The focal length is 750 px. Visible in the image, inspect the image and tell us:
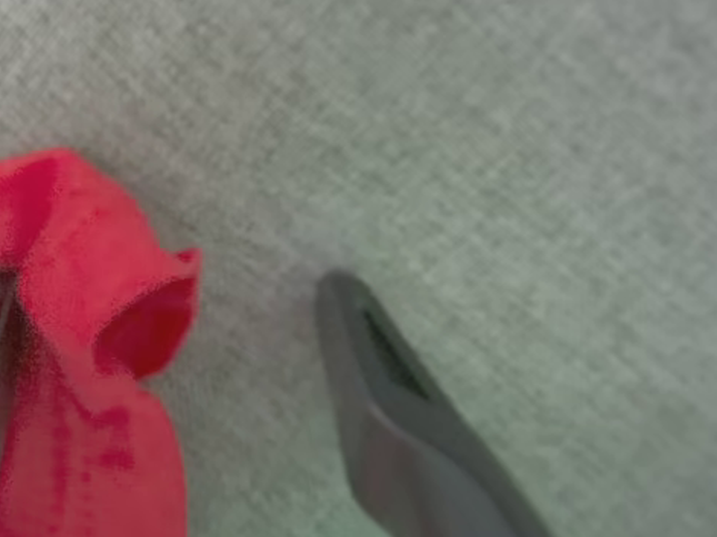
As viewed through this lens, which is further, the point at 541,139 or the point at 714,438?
the point at 714,438

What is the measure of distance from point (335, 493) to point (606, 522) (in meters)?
0.04

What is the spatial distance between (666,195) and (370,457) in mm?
52

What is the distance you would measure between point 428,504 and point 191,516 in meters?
0.04

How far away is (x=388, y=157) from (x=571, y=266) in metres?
0.03

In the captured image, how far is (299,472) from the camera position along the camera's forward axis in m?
0.10

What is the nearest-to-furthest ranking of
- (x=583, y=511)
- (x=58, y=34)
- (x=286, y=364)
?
(x=58, y=34)
(x=286, y=364)
(x=583, y=511)

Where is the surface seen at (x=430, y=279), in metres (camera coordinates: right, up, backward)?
(0.008, -0.001, -0.097)

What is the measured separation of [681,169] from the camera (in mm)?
105

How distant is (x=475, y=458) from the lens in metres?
0.08

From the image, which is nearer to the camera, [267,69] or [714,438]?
[267,69]

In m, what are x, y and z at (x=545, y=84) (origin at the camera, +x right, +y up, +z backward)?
(0.021, 0.022, -0.095)

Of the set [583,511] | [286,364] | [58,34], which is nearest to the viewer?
[58,34]

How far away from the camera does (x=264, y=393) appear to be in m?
0.09

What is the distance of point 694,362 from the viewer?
11.5cm

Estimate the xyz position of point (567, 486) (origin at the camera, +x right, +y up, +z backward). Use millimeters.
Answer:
(28, -30, -115)

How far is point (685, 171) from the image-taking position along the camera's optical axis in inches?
4.14

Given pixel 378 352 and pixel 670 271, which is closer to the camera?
pixel 378 352

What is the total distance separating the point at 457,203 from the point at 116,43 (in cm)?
4.5

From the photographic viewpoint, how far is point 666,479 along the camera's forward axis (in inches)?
4.73

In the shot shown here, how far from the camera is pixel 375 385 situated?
3.29 inches

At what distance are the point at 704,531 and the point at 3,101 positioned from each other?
118 millimetres

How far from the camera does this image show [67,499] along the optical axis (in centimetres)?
8.8
